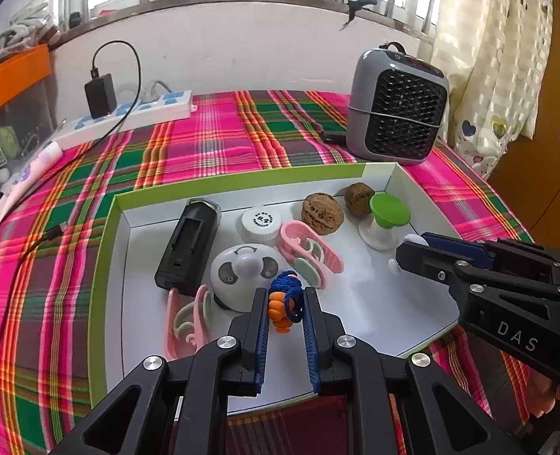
estimated depth of point 120,150 (centimeters) = 25.2
distance point 105,232 to point 243,373 (centimeters) = 12.2
point 286,402 / point 196,310 distance (centimeters) = 6.5
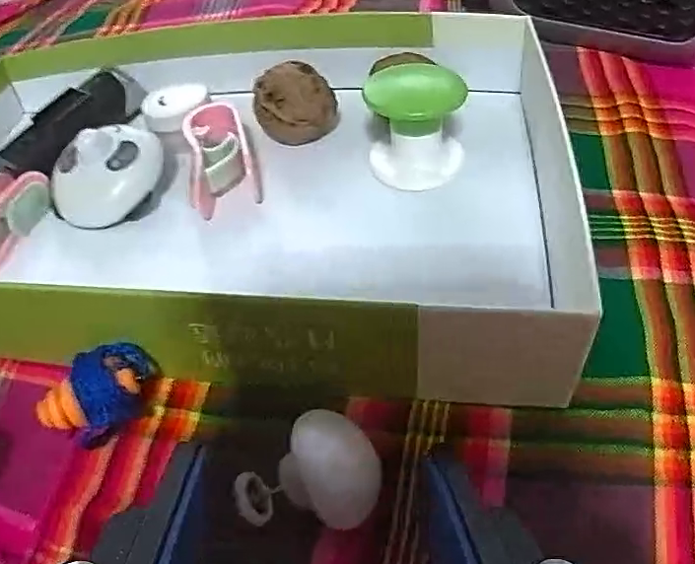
estimated depth of point 45,502 (centimeters) = 13.2
distance point 45,502 to point 52,400 (centimeters) = 2.7
point 420,398 / point 369,146 distance (centimeters) = 10.5
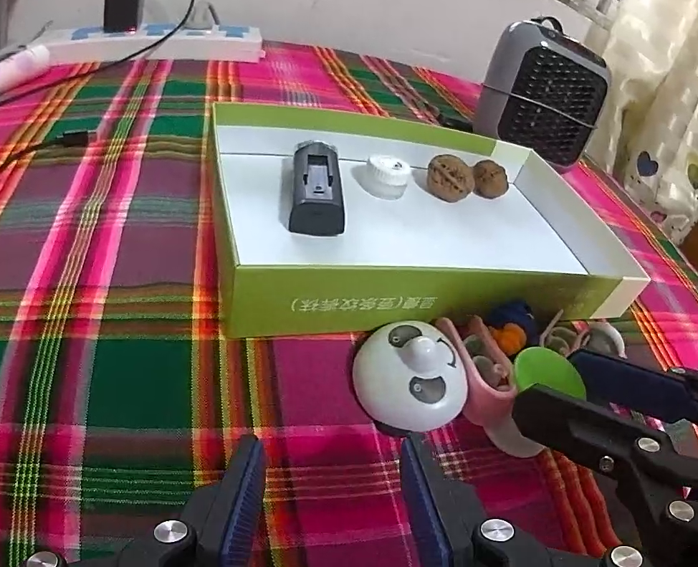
estimated depth of point 85,168 (centimeters) = 21.8
distance point 499,229 to point 597,88 (centimeters) = 19.8
point 85,168 / point 634,138 distance (centimeters) = 88.0
